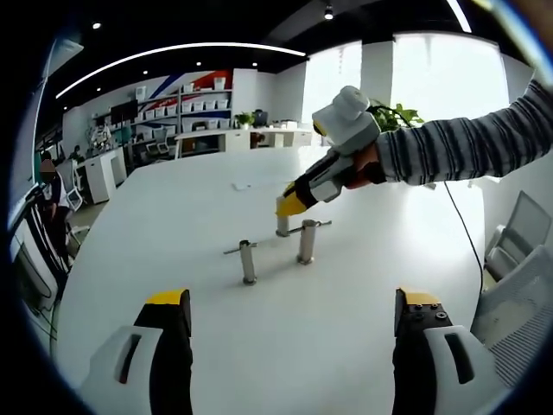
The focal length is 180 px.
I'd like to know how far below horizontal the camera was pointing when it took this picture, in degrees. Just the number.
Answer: 28
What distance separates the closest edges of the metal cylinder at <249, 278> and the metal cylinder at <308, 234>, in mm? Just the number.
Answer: 68
